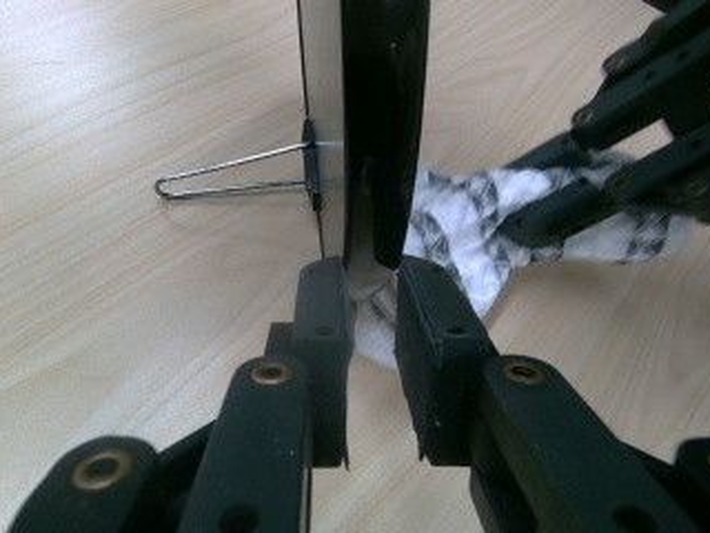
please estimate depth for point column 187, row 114 248 millimetres
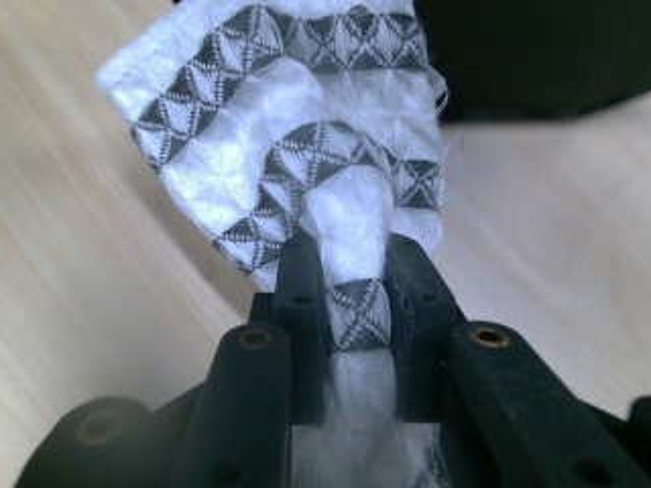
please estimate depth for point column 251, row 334 68 millimetres
